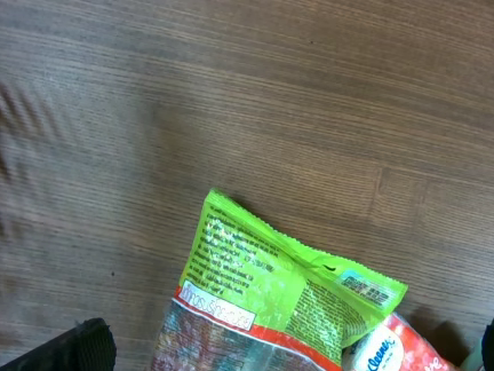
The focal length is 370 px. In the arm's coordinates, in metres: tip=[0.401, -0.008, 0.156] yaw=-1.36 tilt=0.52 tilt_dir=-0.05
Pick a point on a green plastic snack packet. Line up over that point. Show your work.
Green plastic snack packet: at (265, 298)
Where the gripper would land: (266, 271)
Error right in the picture: about 0.001 m
Error up in the picture: about -0.016 m
Picture right, in the arm's axes = (cos(yaw), sin(yaw)) = (cos(-1.36), sin(-1.36)) = (0.209, -0.978)
Picture up, in the arm's axes = (-sin(yaw), cos(yaw)) = (0.978, 0.209)
Move = error right * picture right + error up * picture up = 0.001 * (0.209, -0.978) + (-0.016) * (0.978, 0.209) = (-0.015, -0.004) m
Goal = tip + move = (0.401, -0.008) + (-0.015, -0.004) = (0.386, -0.012) m
Length of the move = sqrt((-0.015)^2 + (-0.004)^2) = 0.016 m
Lined up before the move (within 0.02 m)? 0.016 < 0.02, so yes
